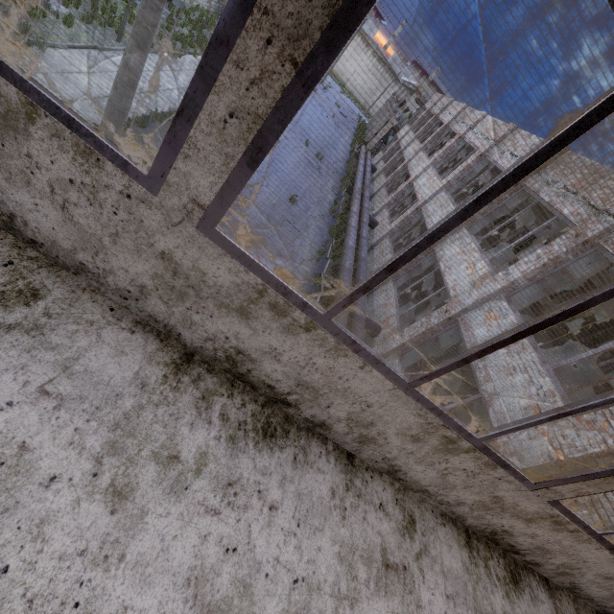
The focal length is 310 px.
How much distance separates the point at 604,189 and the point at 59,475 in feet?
37.4

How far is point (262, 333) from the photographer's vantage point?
1799 mm

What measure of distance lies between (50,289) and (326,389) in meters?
1.67

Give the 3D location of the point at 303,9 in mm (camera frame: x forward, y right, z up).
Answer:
(921, -10, 894)

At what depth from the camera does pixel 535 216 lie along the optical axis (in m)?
18.6

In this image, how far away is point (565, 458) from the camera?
493 centimetres

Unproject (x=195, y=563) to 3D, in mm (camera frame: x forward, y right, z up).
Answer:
(1424, -518, -1190)

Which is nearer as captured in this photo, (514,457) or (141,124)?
(514,457)

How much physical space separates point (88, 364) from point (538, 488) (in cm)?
316

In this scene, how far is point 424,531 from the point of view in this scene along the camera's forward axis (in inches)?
99.1

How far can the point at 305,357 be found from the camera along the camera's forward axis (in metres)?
1.86

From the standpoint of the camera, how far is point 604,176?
8.05 metres

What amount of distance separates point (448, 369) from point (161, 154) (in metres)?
1.77

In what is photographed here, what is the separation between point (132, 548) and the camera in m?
1.31

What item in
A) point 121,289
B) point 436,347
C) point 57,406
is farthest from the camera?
point 436,347

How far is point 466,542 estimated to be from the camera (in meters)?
2.80

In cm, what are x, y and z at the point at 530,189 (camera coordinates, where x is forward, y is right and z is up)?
(1027, 746, 393)

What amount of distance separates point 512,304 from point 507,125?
10556 mm

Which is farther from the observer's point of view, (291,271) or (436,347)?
(436,347)

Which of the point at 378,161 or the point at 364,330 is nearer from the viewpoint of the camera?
the point at 364,330

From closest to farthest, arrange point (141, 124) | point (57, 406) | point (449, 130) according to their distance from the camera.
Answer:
point (57, 406) < point (141, 124) < point (449, 130)

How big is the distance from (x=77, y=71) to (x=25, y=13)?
2364mm

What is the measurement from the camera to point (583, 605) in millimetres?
3582
